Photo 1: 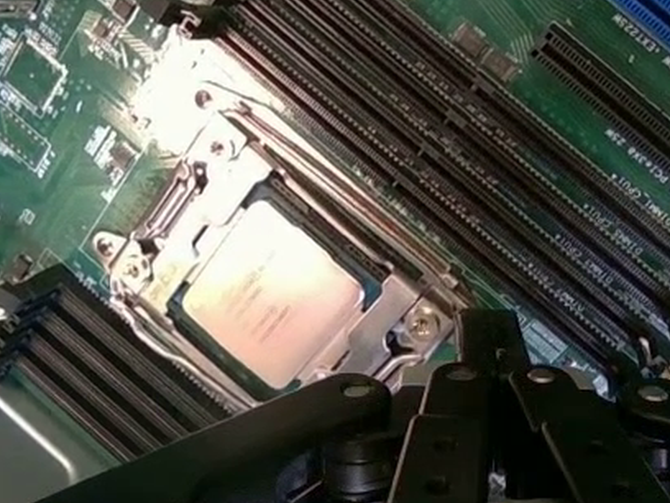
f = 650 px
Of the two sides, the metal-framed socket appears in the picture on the left.
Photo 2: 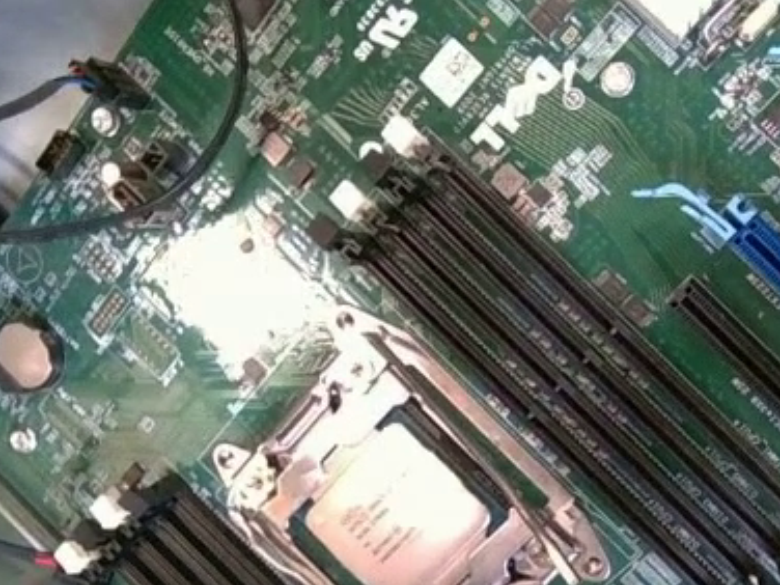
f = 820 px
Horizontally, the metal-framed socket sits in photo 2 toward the right.
